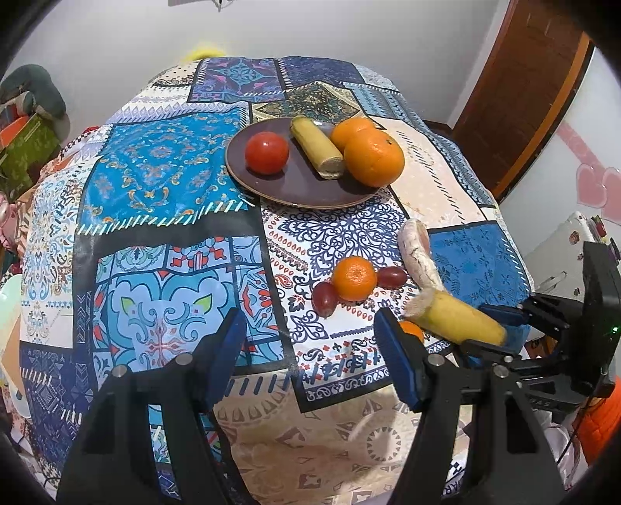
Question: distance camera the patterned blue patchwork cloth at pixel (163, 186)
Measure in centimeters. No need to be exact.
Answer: 23 centimeters

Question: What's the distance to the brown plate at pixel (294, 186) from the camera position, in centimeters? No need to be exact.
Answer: 26 centimeters

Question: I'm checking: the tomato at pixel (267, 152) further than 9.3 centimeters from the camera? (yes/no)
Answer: yes

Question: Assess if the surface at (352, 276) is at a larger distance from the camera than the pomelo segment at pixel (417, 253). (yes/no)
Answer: no

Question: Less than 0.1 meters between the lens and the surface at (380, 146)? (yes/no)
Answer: no

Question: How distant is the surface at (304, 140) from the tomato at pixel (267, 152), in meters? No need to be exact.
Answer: 0.07 meters

